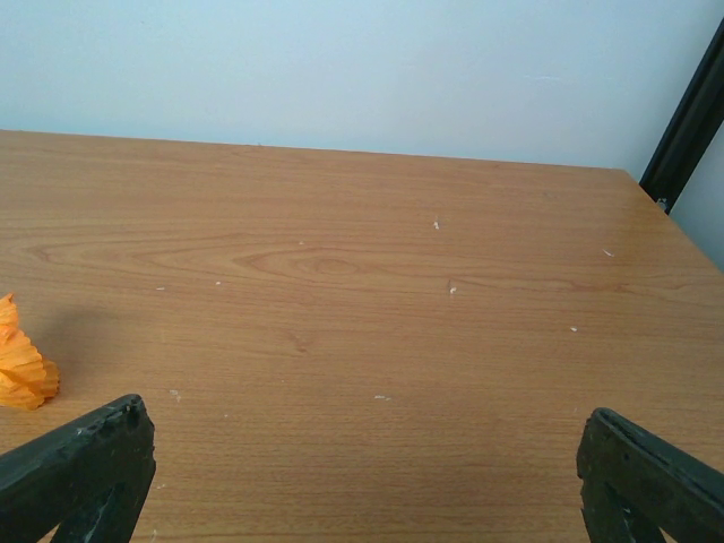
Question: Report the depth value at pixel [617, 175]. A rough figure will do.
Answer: 45 centimeters

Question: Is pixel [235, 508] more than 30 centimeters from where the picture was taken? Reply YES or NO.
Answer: NO

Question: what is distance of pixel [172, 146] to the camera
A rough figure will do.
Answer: 44 centimeters

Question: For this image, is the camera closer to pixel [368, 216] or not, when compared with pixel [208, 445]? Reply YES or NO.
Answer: NO

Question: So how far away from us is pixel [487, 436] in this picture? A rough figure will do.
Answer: 21 centimeters

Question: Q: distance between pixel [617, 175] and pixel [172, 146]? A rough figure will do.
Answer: 45 centimeters

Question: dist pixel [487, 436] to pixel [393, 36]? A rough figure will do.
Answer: 34 centimeters

